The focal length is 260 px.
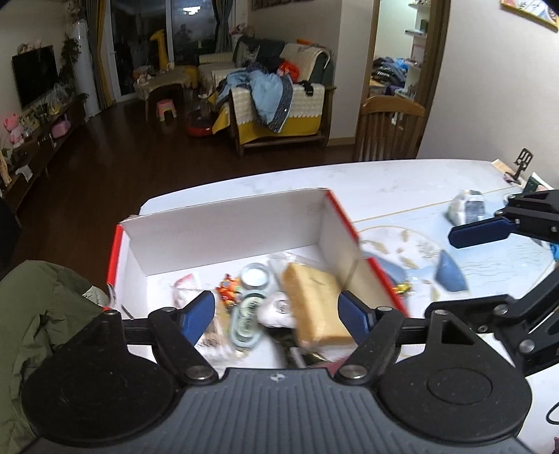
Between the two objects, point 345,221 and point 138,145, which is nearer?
point 345,221

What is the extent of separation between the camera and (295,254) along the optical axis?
0.399 metres

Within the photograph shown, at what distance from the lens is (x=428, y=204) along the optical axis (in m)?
0.512

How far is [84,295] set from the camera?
509 mm

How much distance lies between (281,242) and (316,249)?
59 mm

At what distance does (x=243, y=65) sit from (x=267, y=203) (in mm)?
3303

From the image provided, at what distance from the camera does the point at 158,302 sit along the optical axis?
33.1 cm

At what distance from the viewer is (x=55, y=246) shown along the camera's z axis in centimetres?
132.7

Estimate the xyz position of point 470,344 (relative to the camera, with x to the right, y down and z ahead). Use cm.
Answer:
(6.3, 3.6, 6.2)

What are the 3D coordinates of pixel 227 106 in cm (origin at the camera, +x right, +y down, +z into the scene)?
(-37.3, -95.5, 179.1)

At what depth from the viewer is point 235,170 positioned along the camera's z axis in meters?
1.885

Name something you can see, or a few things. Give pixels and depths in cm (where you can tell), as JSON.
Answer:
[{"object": "wooden chair", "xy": [388, 129], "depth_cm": 121.4}, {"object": "tan packet", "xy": [314, 300], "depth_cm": 27.8}, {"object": "round tin", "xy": [255, 274], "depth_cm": 37.1}, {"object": "green jacket", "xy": [42, 307]}, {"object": "blue patterned mat", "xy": [419, 251], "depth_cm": 41.4}, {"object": "crumpled white-and-grey packet", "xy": [468, 210], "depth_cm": 44.0}]

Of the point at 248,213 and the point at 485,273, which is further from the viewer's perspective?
the point at 485,273

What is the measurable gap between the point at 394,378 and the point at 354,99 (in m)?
2.391

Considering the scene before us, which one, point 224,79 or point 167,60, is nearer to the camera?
point 224,79

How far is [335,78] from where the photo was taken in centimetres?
182.8

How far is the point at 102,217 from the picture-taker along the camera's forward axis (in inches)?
60.24

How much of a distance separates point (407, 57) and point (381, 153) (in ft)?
9.210
